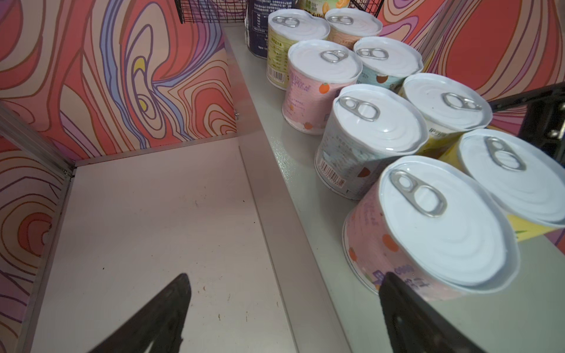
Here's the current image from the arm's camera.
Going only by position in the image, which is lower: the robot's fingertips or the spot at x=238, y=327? In the image, the spot at x=238, y=327 appears lower than the robot's fingertips.
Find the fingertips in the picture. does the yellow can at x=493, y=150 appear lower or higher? In the picture, the yellow can at x=493, y=150 appears higher than the fingertips.
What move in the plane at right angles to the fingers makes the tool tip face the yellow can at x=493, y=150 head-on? For a straight-on approach to the yellow can at x=493, y=150, shift the end effector 6.2 in right and 1.4 in up.
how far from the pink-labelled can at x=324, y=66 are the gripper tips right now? Right now, the pink-labelled can at x=324, y=66 is 7.1 in from the gripper tips.
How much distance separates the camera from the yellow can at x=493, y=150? From the viewpoint of this photo, the yellow can at x=493, y=150 is 5.8 in away.
